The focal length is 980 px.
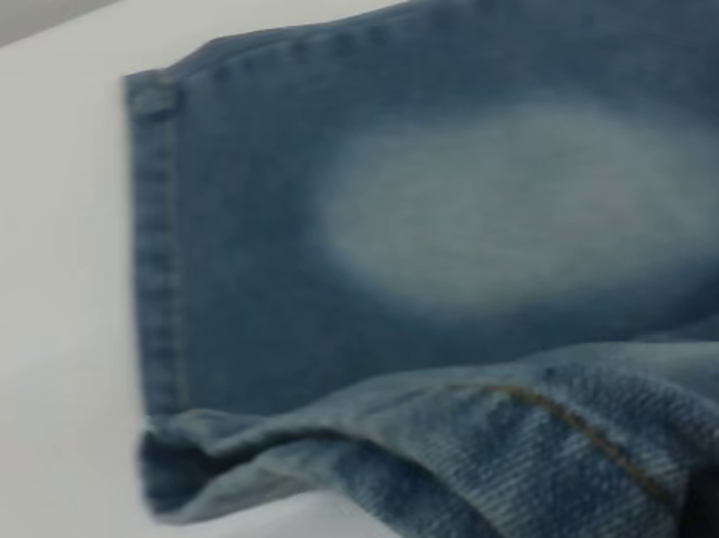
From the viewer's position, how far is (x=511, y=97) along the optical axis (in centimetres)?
42.8

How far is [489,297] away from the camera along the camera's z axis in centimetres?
38.7

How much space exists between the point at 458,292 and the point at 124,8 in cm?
22.3

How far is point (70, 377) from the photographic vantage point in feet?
1.30

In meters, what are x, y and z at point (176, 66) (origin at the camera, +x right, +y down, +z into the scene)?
(-0.082, -0.091, 0.454)

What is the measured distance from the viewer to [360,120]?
16.97 inches

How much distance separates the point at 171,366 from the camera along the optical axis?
15.36 inches

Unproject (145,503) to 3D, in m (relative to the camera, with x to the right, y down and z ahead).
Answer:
(-0.079, 0.087, 0.367)

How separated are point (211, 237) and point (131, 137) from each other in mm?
65

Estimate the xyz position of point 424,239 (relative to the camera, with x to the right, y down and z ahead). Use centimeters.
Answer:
(2.7, -1.2, 40.2)

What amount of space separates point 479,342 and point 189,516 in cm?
12.7

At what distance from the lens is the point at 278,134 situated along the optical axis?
43.3 centimetres

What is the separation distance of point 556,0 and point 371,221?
0.14 metres

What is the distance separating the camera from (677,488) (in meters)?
0.12

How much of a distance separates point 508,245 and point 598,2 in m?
0.13

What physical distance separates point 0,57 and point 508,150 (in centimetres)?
24.2

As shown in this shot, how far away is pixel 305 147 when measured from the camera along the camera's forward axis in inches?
16.86

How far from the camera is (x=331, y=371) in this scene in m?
0.38
